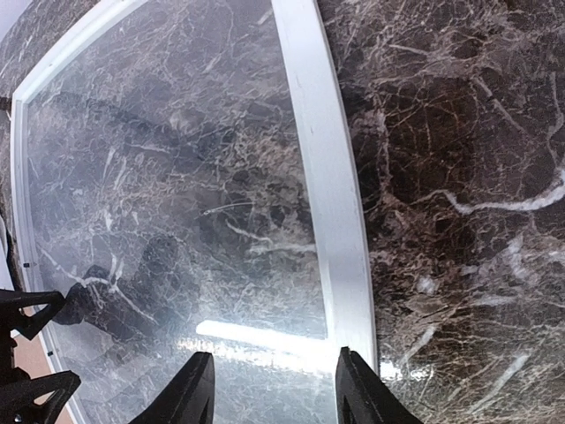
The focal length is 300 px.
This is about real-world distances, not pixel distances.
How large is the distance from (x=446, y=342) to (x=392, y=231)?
58 millimetres

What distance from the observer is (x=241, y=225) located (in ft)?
0.48

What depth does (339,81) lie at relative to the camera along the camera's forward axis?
0.409 ft

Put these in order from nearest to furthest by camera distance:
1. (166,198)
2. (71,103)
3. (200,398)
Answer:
(200,398) → (166,198) → (71,103)

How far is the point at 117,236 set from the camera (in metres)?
0.19

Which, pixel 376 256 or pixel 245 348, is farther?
pixel 245 348

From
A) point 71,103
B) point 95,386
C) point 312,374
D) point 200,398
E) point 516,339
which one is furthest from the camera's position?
point 95,386

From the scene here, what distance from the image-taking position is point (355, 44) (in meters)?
0.12

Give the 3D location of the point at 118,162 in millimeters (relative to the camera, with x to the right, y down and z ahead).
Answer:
(-104, -34, 182)

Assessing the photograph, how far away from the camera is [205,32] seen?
0.488ft

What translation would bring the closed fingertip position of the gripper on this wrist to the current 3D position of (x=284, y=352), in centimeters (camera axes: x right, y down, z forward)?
(0.5, 1.9, 5.0)

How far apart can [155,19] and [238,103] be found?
98 millimetres

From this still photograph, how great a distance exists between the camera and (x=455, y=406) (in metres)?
0.11

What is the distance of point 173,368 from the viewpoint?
0.582ft

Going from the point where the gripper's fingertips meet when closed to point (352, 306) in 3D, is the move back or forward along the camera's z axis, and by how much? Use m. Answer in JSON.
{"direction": "forward", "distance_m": 0.021}

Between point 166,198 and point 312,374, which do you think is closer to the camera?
point 312,374

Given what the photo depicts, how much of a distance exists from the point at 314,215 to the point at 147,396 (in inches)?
7.75

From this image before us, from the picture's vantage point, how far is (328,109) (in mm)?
112

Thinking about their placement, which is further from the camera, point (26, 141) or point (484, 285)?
point (26, 141)

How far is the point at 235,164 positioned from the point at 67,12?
0.900 feet

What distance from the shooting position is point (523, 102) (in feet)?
0.30

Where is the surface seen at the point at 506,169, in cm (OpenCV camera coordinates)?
(9.6, -1.8, 9.9)

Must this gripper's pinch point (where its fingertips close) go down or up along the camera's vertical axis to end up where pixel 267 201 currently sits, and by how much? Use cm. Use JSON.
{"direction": "up", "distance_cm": 5.7}

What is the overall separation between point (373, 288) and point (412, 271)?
0.02 m

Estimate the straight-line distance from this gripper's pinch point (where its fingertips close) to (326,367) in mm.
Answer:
53

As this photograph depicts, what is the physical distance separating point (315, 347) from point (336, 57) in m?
0.14

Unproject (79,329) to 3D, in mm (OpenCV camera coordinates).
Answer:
(-179, 108, 224)
